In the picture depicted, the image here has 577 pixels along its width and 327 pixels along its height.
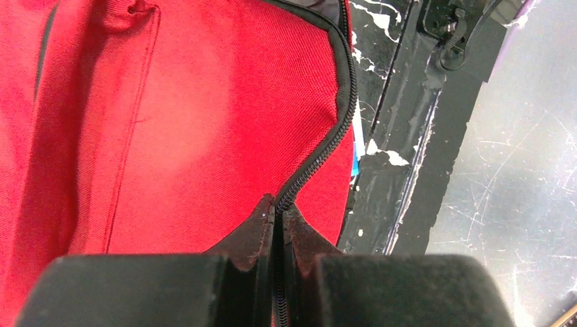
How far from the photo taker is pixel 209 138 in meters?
0.211

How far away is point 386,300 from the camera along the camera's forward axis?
3.0 centimetres

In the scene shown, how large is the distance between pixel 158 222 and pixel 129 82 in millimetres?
98

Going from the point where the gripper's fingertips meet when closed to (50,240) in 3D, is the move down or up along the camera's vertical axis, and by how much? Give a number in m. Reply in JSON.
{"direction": "down", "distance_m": 0.027}

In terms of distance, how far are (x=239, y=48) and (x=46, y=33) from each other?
107mm

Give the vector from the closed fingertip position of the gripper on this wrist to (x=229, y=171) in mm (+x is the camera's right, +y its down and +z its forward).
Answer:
(-36, -14, 62)

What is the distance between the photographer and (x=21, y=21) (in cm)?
15.6

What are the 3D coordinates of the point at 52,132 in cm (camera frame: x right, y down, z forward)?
(-12.8, -1.9, 16.1)

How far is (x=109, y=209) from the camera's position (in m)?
0.200

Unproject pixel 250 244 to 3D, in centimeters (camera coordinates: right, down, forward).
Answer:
(-0.9, 2.2, 8.4)

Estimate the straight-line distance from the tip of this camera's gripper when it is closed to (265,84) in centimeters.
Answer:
7.6

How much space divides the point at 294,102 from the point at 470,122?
0.279 m

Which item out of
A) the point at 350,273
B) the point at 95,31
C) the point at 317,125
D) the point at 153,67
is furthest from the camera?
the point at 153,67

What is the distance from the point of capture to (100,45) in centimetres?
17.6

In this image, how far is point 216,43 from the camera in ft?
0.667

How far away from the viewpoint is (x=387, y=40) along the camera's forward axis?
0.950ft

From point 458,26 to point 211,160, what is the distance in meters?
0.292

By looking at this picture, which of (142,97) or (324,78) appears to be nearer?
(324,78)

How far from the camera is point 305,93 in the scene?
15.5cm

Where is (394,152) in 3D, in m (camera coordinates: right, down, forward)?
(0.120, -0.014, 0.316)

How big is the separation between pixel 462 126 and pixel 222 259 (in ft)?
1.227

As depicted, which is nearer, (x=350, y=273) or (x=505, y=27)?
(x=350, y=273)

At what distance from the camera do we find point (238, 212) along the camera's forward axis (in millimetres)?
214

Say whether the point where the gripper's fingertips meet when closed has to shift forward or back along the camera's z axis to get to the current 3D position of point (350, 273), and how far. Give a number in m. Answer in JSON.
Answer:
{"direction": "back", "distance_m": 0.118}

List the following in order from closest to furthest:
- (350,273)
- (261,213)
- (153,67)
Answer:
1. (350,273)
2. (261,213)
3. (153,67)

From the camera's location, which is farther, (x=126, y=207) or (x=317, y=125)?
(x=126, y=207)
